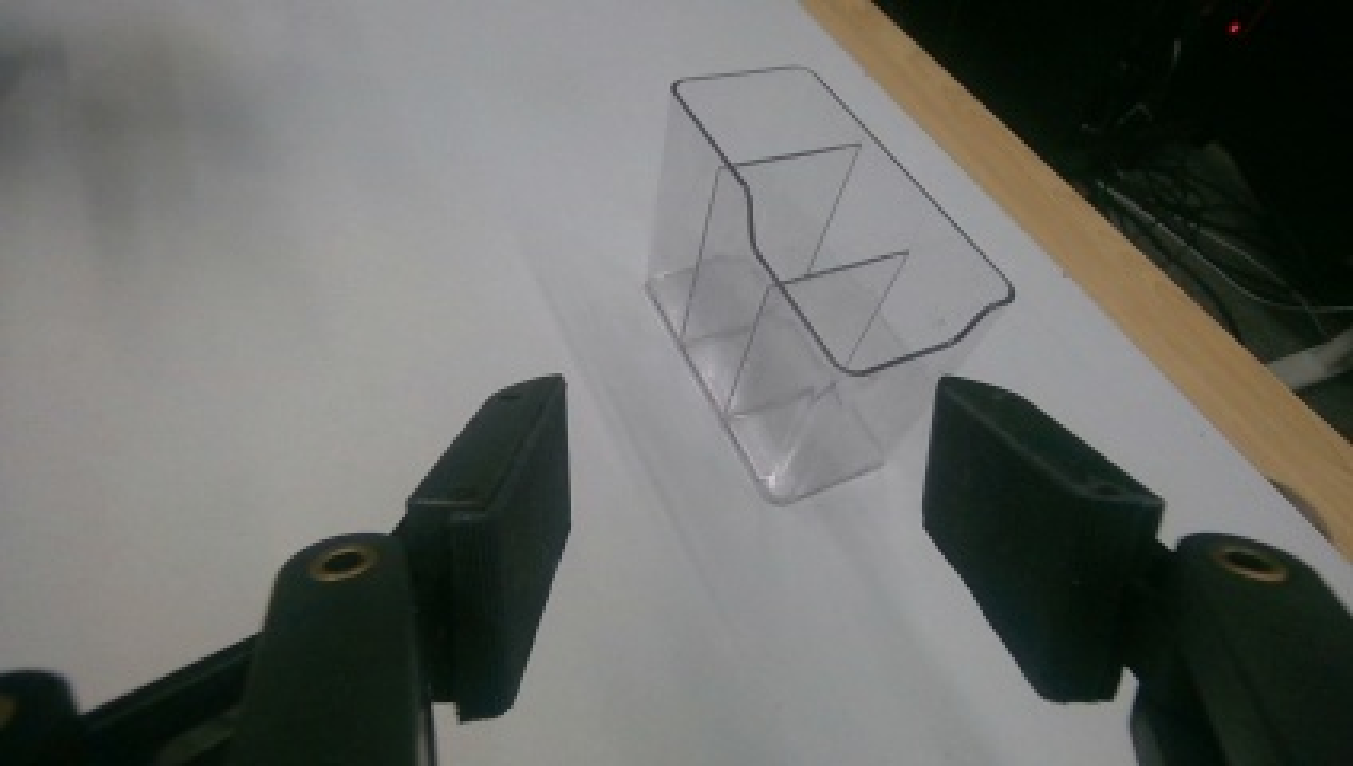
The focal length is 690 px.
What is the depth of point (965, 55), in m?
1.59
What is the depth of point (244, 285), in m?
0.29
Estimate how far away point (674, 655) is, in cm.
22.9
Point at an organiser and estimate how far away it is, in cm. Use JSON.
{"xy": [828, 295], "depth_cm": 24.8}
